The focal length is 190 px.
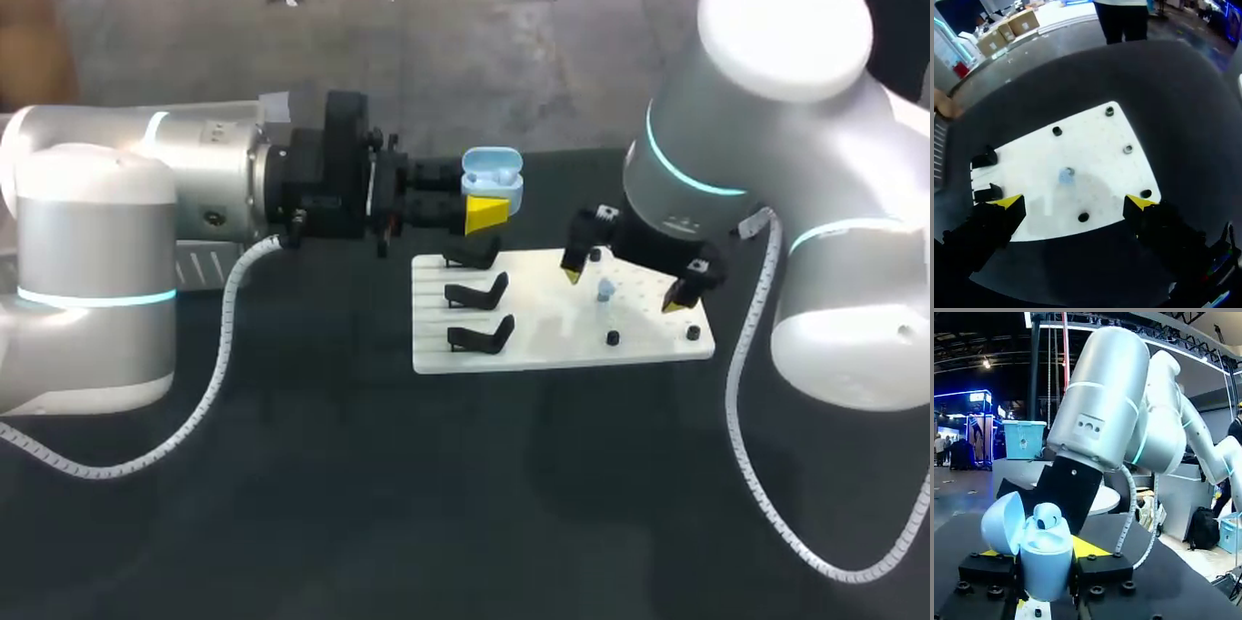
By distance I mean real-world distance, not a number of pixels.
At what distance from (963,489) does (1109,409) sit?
4.027 meters

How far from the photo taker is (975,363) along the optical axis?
451.1 cm

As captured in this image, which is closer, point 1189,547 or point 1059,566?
point 1059,566

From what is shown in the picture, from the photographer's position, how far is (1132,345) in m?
0.206

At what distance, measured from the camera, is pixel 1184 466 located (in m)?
1.918

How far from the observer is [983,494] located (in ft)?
10.347

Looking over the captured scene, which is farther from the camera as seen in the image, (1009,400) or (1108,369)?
(1009,400)

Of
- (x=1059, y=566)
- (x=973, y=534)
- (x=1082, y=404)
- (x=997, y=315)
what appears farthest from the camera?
(x=997, y=315)

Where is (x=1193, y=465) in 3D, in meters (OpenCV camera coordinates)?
(1.135, -0.008, 1.820)

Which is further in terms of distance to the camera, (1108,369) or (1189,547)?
(1189,547)

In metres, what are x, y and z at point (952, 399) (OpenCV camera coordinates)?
(-4.428, -2.303, 4.970)

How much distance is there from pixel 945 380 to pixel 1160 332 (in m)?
6.613

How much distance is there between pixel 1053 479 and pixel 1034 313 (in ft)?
12.020

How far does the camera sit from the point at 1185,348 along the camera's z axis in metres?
3.517

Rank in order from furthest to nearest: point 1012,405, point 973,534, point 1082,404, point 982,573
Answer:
point 1012,405 > point 973,534 > point 1082,404 > point 982,573

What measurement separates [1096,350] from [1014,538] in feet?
0.735

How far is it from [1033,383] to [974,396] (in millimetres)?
3812

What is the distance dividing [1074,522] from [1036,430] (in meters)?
1.412

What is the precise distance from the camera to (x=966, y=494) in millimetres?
3026

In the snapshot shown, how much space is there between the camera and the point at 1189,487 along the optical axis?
72.75 inches

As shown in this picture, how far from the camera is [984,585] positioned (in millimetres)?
61

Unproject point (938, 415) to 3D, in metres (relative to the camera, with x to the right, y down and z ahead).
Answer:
(-5.023, -1.808, 4.903)

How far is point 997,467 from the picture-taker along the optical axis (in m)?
1.371
